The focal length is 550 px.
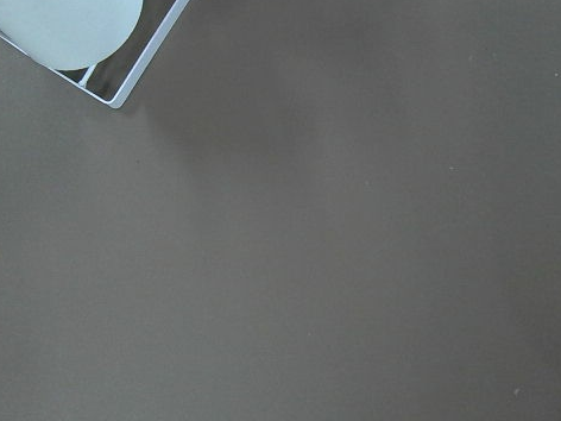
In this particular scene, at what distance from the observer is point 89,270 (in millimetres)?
371

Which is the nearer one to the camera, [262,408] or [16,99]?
[262,408]

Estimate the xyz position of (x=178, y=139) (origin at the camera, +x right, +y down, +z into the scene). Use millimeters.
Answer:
(-68, -48, 372)

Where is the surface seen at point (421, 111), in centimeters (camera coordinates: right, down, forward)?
(9.2, -6.5, 36.0)

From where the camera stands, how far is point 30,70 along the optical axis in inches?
15.05

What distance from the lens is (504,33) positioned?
1.175 feet

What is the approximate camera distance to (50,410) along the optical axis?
368 mm

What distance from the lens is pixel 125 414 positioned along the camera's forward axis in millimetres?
365

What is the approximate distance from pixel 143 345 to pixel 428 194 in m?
0.211

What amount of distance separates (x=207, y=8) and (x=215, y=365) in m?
0.239

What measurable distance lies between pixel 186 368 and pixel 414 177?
0.193m

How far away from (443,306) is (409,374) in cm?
4.8

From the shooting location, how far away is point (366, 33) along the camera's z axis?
0.365 meters

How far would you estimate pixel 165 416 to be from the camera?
14.27 inches

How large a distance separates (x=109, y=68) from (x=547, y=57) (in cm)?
29.1

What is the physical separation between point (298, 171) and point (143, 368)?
16.4 cm

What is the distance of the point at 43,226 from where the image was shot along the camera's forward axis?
37.6 cm

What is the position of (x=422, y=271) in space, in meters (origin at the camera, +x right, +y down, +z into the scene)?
(0.091, 0.039, 0.355)

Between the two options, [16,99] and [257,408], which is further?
[16,99]

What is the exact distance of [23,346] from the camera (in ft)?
1.221
